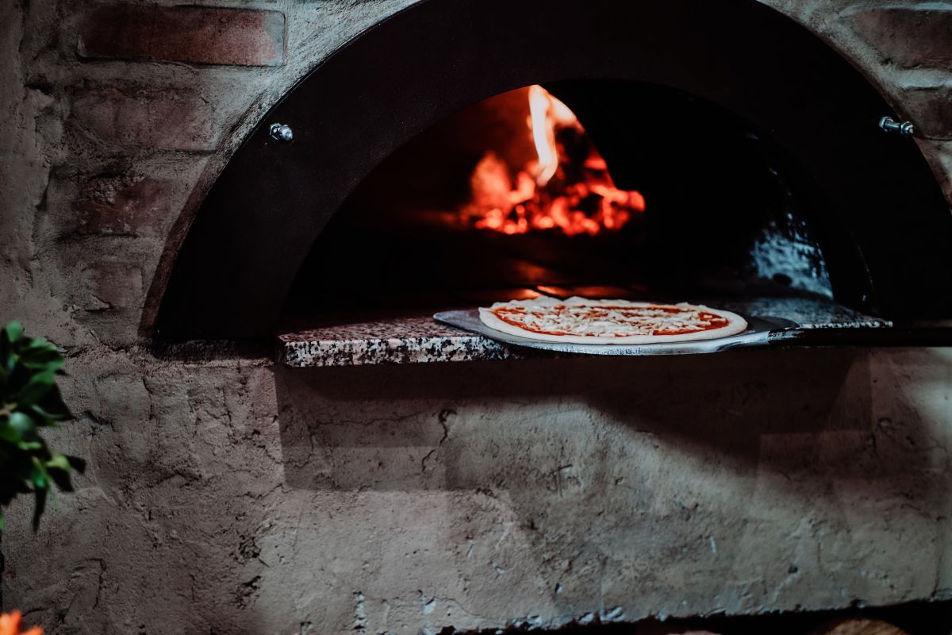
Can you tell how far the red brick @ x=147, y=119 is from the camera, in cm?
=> 142.8
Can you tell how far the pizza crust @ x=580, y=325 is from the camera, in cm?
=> 152.6
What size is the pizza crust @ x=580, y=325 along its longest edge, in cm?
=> 32.8
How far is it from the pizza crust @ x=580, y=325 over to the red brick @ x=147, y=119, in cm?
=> 57.1
